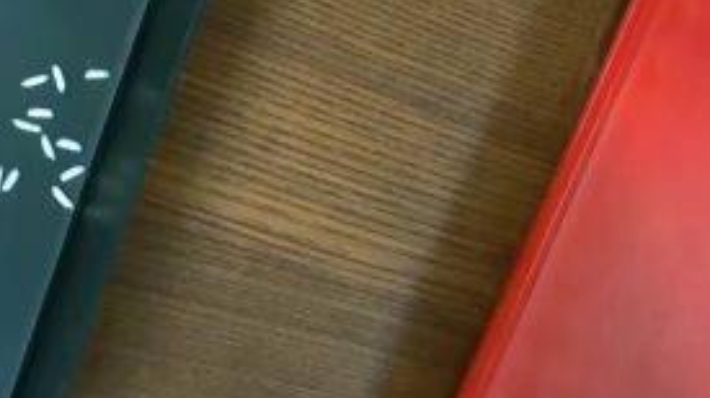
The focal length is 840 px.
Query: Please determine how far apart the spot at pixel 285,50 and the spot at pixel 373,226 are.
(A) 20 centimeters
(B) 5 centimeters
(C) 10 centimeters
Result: (B)
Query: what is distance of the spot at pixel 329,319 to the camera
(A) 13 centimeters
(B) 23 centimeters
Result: (B)
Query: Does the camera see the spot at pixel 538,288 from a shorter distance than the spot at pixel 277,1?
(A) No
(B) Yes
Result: (A)
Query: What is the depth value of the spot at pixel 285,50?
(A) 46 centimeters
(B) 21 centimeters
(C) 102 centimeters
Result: (B)
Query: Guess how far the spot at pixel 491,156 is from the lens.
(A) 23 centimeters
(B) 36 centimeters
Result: (A)
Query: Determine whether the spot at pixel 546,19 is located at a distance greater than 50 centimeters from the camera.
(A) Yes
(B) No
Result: (B)
